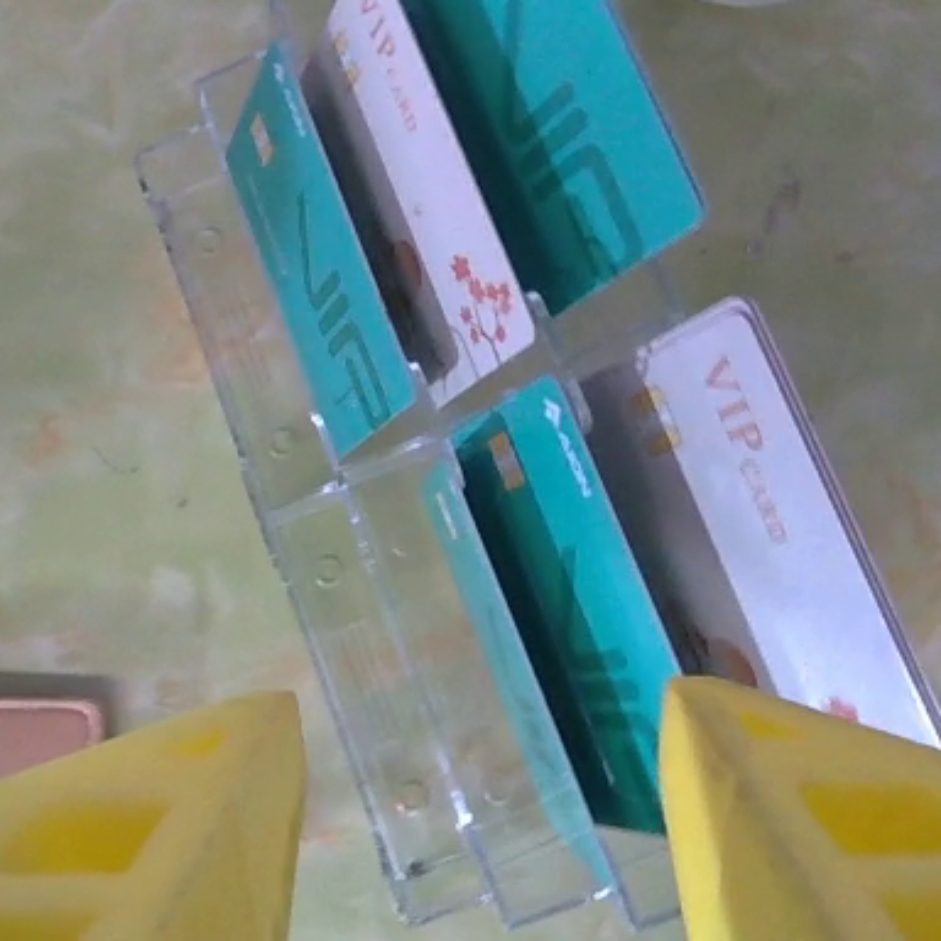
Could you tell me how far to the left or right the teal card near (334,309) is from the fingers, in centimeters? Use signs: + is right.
-3.0
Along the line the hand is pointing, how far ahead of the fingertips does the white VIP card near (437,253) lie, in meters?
0.113
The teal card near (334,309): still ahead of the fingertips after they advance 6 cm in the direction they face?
yep
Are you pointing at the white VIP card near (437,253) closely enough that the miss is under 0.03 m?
yep
